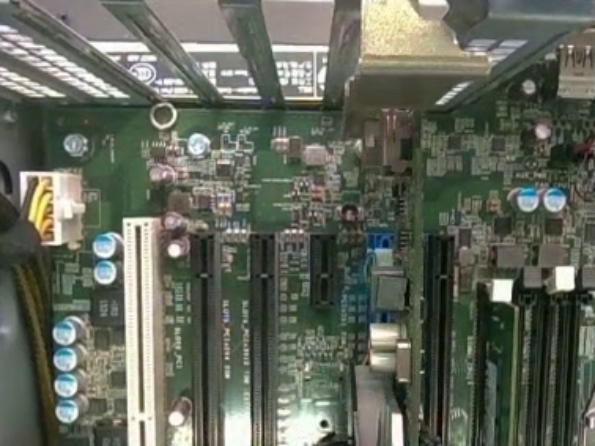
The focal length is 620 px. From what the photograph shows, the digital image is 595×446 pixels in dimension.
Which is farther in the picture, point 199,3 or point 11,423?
point 11,423

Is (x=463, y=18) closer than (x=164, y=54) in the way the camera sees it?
Yes

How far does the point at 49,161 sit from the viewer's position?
22.0cm

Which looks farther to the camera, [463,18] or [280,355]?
[280,355]

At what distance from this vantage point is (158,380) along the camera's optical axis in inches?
8.39

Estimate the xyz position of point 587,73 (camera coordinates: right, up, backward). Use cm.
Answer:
(9.5, 4.9, -20.0)

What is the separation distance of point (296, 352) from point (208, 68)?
10.4 cm

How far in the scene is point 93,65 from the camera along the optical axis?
0.527 ft

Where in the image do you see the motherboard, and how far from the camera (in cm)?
(318, 183), 21.9 cm

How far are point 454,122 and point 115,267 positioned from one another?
12.7 centimetres

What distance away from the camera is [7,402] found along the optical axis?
0.203 metres

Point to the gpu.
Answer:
(378, 434)

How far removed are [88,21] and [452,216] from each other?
13.7 centimetres

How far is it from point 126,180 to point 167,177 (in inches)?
0.67

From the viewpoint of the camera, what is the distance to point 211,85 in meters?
0.190

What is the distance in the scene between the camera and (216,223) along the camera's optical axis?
22.1cm

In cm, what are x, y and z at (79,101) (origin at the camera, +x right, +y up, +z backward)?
(-7.1, 3.9, -21.1)

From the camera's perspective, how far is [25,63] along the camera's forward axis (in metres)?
0.158

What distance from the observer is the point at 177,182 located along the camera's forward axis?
0.220 meters
